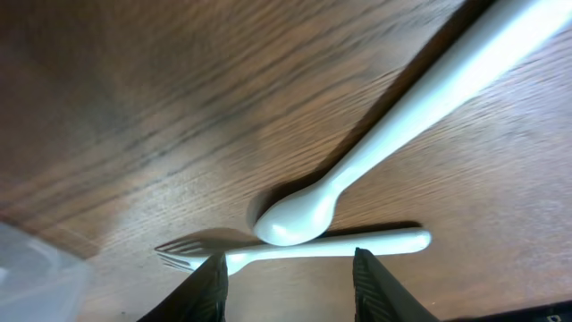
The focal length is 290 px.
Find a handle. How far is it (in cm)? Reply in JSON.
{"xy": [406, 241], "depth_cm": 16.1}
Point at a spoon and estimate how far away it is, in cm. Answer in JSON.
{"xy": [519, 22], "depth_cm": 7.9}
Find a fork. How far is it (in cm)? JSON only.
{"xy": [183, 255], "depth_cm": 17.8}
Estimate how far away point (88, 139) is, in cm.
11.4
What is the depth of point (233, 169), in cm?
12.9
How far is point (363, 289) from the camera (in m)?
0.082
